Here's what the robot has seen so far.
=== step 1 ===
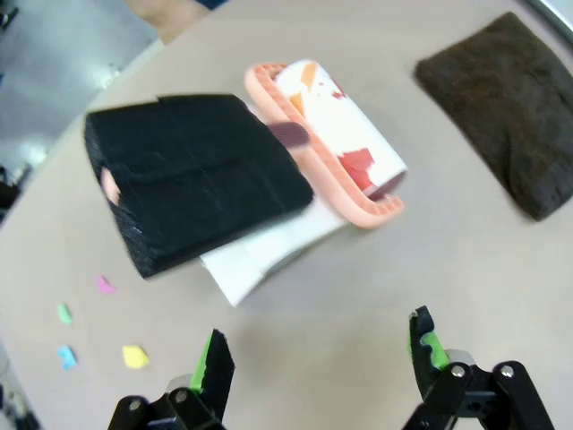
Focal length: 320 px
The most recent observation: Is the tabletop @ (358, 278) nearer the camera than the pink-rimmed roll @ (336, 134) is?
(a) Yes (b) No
b
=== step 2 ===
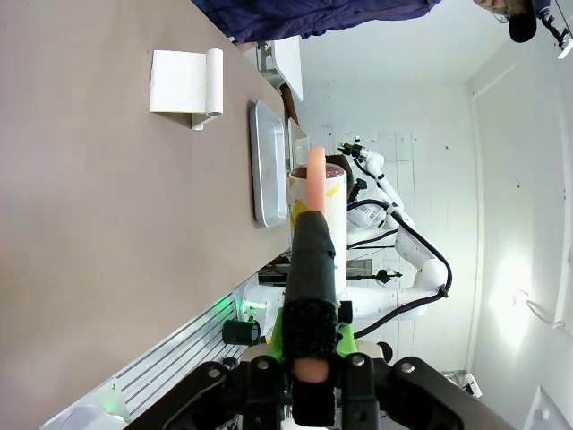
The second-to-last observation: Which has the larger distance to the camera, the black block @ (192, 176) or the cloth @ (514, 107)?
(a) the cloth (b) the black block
a
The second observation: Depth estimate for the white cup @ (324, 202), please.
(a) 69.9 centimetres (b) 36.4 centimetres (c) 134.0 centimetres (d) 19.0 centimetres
d
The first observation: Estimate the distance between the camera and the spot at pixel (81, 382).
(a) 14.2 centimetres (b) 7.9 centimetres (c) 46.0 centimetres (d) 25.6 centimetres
d
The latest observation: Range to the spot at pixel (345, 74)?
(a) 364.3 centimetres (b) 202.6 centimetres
a
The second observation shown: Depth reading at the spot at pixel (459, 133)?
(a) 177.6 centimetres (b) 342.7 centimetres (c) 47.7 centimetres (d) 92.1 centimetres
b
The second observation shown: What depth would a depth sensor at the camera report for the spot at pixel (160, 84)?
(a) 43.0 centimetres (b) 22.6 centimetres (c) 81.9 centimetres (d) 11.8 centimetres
a
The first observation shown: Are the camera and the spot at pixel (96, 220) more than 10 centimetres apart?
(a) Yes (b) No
a
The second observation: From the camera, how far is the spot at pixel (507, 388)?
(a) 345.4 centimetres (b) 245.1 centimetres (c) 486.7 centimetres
b
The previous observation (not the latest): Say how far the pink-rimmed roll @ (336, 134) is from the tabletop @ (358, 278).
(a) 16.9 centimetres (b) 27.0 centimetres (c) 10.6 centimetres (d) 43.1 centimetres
c
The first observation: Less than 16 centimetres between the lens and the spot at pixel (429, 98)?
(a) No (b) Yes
a
